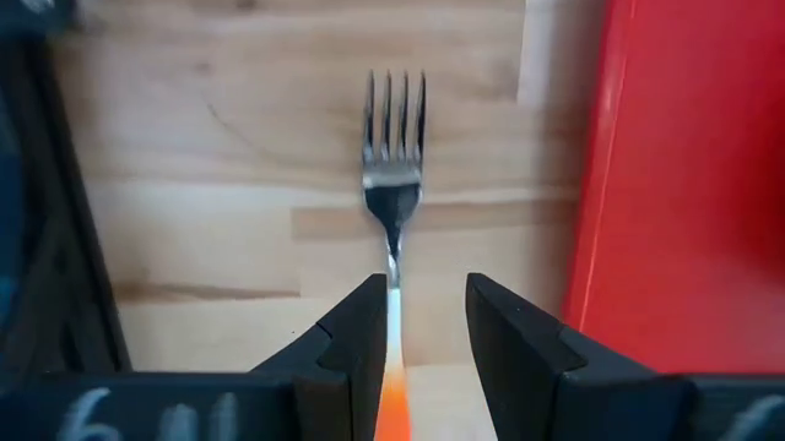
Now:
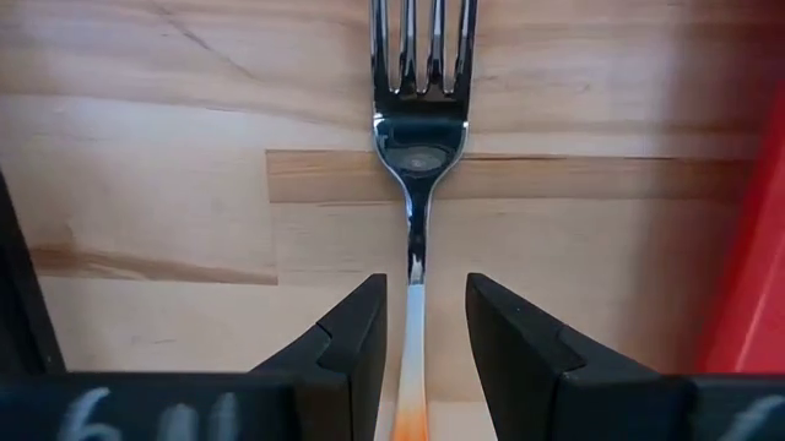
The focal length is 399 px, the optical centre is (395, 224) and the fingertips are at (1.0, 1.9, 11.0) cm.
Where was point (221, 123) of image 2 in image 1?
[258, 192]
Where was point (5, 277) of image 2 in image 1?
[101, 306]
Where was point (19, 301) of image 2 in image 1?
[108, 323]
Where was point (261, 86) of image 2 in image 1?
[284, 167]
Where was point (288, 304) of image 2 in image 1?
[308, 310]
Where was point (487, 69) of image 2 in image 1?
[429, 152]
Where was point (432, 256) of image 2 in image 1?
[403, 271]
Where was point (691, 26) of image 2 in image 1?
[545, 128]
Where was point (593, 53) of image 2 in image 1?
[490, 142]
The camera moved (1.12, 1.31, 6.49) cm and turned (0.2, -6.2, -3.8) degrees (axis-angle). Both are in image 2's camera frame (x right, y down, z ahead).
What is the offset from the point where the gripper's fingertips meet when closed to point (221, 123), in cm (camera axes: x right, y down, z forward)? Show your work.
Same point in image 1: (258, 192)
Lens distortion: small
Without the rotation = (258, 192) rotated by (-0.2, 6.2, 3.8) degrees = (307, 187)
Parallax in x = 307 - 221 = 86 px
Pixels from centre = 307 - 395 = -88 px
Depth = (focal length * move right - pixels from centre * move ahead) / parallax = (399 * 1.12 - (-88) * 6.49) / 86 = (446.88 - (-571.12)) / 86 = 1018 / 86 = 11.8 cm
Right of the camera = (x - centre x) * depth / focal length = (221 - 395) * 11.8 / 399 = -5.1 cm
Down from the camera = (y - centre y) * depth / focal length = (123 - 224) * 11.8 / 399 = -3.0 cm
From the fingertips = (right, down, depth) - fingertips = (-5.1, -3.0, 11.8) - (1.0, 1.9, 11.0) = (-6.1, -4.9, 0.8) cm
Would closing now pinch that exact spot? no
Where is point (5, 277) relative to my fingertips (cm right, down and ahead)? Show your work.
Same point in image 1: (101, 306)
Lens distortion: small
Without the rotation = (101, 306) rotated by (-0.2, 6.2, 3.8) degrees = (158, 285)
Parallax in x = 158 - 5 = 153 px
Pixels from centre = 158 - 395 = -237 px
Depth = (focal length * move right - pixels from centre * move ahead) / parallax = (399 * 1.12 - (-237) * 6.49) / 153 = (446.88 - (-1538.13)) / 153 = 1985.01 / 153 = 13.0 cm
Right of the camera ~ -12.9 cm
Down from the camera ~ 1.8 cm
From the fingertips = (right, down, depth) - fingertips = (-12.9, 1.8, 13.0) - (1.0, 1.9, 11.0) = (-13.9, -0.1, 2.0) cm
Would closing now pinch that exact spot? no
